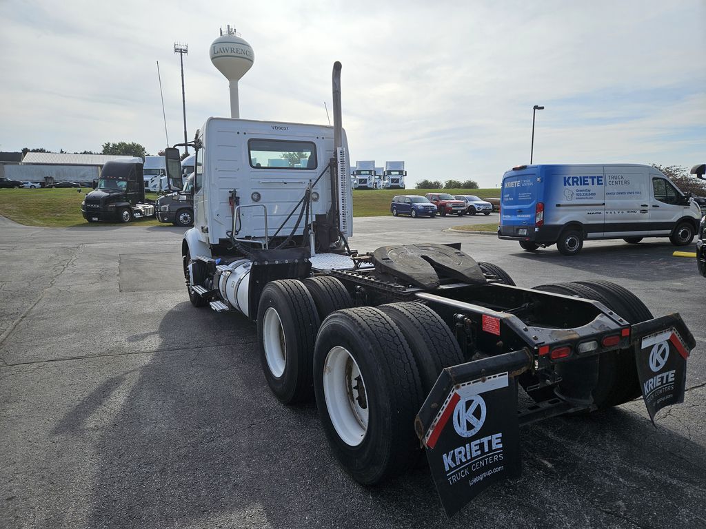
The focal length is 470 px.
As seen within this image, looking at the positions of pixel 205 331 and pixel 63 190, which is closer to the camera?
pixel 205 331

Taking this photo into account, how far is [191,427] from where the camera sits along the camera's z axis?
3455 mm

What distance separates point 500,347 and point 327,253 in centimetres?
380

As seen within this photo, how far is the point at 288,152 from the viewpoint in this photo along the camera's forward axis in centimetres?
648

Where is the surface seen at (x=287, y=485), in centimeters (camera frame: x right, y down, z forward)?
(-37, 127, 271)

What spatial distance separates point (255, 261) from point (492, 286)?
8.26 feet

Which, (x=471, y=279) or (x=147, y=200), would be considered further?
(x=147, y=200)

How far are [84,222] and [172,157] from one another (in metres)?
23.4

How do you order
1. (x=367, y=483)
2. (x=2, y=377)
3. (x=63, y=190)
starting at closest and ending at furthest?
(x=367, y=483), (x=2, y=377), (x=63, y=190)

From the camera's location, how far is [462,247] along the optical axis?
15203mm

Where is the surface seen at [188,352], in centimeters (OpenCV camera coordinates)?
(-183, 98, 524)

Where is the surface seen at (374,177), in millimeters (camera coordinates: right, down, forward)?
(3210, -13314, 71812)

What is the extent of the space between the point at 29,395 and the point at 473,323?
380 centimetres

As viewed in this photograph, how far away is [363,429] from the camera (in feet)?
9.43

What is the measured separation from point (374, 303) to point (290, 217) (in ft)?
9.68

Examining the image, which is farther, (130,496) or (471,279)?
(471,279)

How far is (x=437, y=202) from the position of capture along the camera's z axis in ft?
115

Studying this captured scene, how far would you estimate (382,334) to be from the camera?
101 inches

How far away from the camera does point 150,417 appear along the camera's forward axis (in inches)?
143

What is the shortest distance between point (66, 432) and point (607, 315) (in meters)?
3.72

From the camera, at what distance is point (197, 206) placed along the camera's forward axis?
23.6 feet

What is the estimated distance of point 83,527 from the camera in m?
2.39

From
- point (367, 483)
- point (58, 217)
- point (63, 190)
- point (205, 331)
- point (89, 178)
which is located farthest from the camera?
point (89, 178)
